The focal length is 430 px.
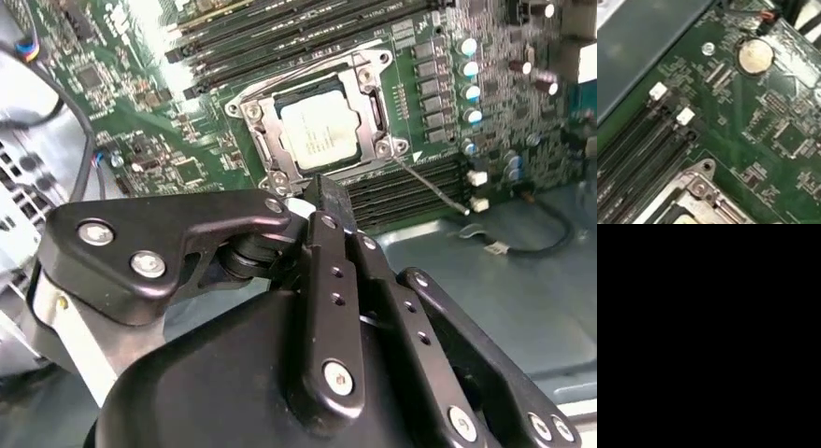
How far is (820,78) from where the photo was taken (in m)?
0.260

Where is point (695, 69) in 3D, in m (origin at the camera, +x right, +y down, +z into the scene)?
(-0.009, -0.025, 0.254)

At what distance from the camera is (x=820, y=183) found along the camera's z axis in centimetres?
25.4

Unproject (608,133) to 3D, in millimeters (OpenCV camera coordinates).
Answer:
(-59, 13, 247)

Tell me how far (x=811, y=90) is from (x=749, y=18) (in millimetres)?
56

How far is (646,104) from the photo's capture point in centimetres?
24.4

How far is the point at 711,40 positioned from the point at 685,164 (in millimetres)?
75

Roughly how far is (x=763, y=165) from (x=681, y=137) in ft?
0.168

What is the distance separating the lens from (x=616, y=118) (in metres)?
0.248

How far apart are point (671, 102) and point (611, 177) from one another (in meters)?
0.056

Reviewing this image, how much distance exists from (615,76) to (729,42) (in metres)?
0.082

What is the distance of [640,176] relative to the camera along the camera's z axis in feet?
0.804

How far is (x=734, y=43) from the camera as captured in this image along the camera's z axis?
10.13 inches

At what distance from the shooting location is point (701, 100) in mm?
253

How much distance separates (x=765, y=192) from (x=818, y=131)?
0.156 feet

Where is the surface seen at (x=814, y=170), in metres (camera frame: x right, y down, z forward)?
(0.062, 0.034, 0.255)

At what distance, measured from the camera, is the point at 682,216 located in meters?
0.238

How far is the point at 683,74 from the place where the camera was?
253mm
